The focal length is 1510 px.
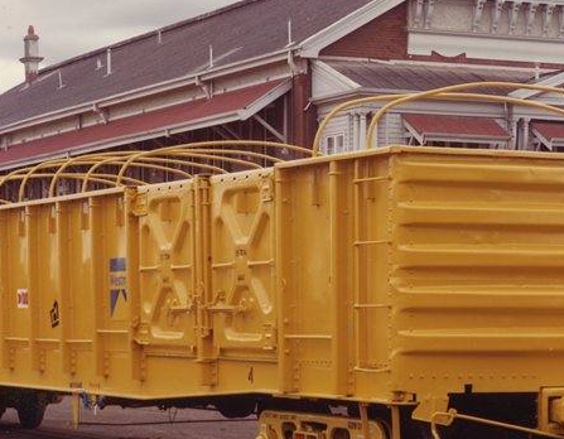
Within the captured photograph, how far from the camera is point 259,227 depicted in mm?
12830

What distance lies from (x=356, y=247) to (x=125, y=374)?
4.20 metres

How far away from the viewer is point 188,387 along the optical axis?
45.8 feet

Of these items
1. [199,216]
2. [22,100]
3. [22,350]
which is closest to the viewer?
[199,216]

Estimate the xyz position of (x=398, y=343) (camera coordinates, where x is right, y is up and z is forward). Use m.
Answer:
(0.86, -0.92, 11.18)

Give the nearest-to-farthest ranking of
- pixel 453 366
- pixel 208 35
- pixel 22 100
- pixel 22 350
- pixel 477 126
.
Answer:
pixel 453 366, pixel 22 350, pixel 477 126, pixel 208 35, pixel 22 100

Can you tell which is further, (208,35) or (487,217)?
(208,35)

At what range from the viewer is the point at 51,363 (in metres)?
16.6

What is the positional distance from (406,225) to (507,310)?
1.08 metres

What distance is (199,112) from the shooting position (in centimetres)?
3363

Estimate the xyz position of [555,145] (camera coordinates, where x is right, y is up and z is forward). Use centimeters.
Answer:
(592, 159, 3272)

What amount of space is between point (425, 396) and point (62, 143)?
3003 centimetres

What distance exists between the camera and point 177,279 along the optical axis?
46.5ft

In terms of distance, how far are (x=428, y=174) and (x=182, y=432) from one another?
9.55m

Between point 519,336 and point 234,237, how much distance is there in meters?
2.88

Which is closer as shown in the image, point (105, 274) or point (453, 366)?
point (453, 366)

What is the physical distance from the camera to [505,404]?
12060 millimetres

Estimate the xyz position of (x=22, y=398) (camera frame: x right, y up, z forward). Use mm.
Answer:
(-3488, -2395, 20123)

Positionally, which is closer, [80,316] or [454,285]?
[454,285]

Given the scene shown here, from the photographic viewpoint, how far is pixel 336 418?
1202 cm

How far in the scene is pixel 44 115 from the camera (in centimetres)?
4188

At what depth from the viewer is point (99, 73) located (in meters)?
47.5

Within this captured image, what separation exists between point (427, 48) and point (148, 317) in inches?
822
